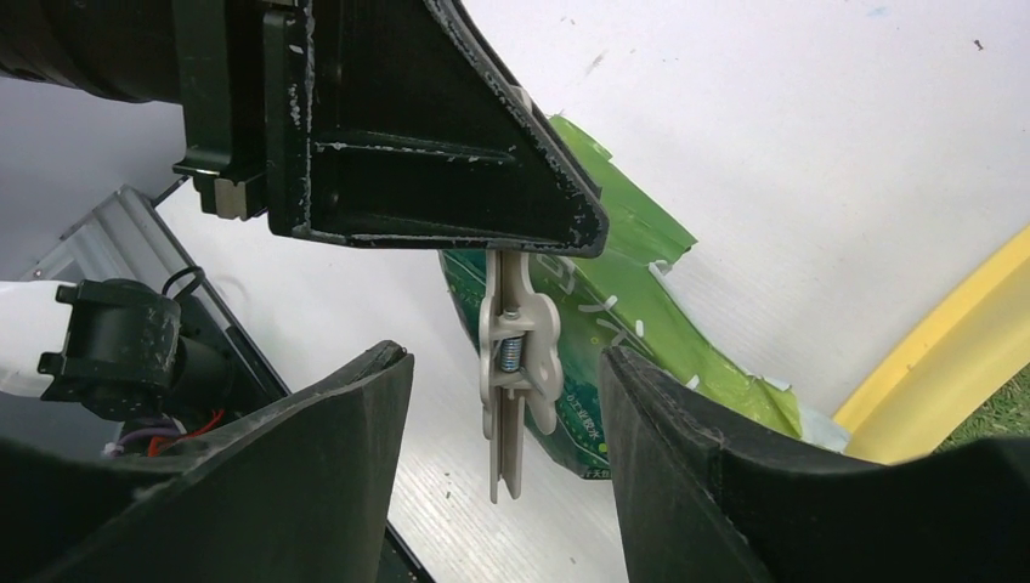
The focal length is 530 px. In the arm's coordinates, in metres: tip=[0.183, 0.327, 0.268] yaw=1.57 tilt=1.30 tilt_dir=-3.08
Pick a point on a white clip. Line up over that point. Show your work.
White clip: at (520, 324)
Going straight down, the gripper lands at: (502, 353)
Gap right in the picture ≈ 0.006 m
Gap up in the picture ≈ 0.006 m
Picture right, in the arm's axes = (cos(yaw), sin(yaw)) = (cos(1.57), sin(1.57)) = (0.001, 1.000)
Picture up, in the arm's axes = (-sin(yaw), cos(yaw)) = (-1.000, 0.001)
Move = gap right × picture right + gap up × picture up = 0.006 × (0.001, 1.000) + 0.006 × (-1.000, 0.001) = (-0.006, 0.006) m
New position = tip + move = (0.183, 0.327) + (-0.006, 0.006) = (0.177, 0.333) m
Distance to move = √((-0.006)² + 0.006²) = 0.008 m
Lined up already (within 0.02 m)? 0.008 < 0.02, so yes
